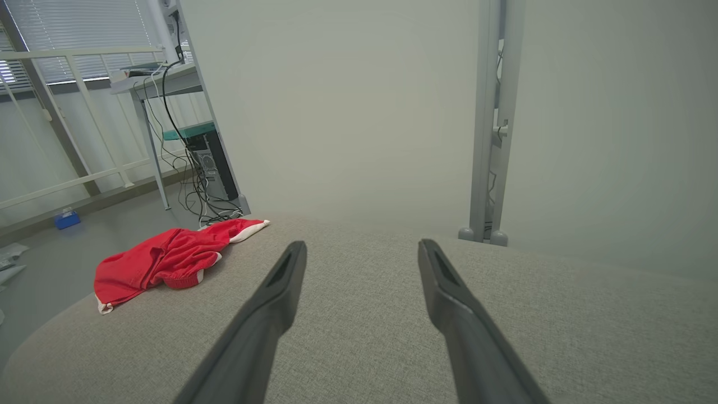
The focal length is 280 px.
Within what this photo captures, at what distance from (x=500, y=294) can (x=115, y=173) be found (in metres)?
2.938

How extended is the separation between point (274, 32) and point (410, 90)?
16.85 inches

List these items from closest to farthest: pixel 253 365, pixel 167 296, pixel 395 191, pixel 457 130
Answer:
pixel 253 365
pixel 167 296
pixel 457 130
pixel 395 191

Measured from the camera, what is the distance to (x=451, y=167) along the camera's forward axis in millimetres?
657

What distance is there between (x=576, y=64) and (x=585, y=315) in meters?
0.443

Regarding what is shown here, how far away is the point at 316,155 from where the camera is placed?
86.8 cm

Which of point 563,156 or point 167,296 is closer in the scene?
point 167,296

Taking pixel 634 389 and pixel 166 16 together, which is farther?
pixel 166 16

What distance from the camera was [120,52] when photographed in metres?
2.026

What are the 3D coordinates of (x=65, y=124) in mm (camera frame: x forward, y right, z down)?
(1914, -2145, -740)

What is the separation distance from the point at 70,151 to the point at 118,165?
307 millimetres

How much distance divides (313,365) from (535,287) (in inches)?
10.10

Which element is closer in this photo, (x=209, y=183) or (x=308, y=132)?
(x=308, y=132)

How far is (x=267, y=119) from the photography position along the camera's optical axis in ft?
2.966

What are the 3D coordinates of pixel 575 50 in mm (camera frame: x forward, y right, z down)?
(452, 370, -299)

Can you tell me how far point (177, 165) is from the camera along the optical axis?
2434mm

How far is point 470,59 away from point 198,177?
1.746 m

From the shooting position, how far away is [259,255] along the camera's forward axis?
0.450 metres

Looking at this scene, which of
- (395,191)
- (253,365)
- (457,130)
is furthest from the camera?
(395,191)

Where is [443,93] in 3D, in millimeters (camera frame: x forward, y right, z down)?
(594, 184, -286)

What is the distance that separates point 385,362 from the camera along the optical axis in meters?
0.247

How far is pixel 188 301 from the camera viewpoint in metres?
0.366

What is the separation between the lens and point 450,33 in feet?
1.765
